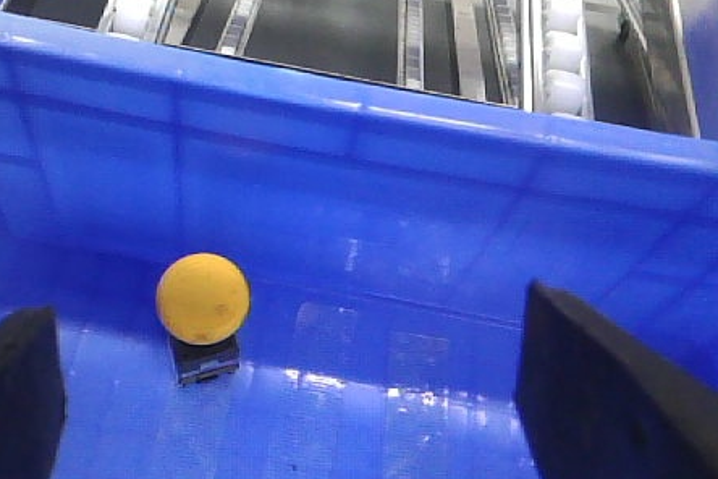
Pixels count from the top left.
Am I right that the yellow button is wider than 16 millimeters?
Yep
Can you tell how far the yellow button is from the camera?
332 millimeters
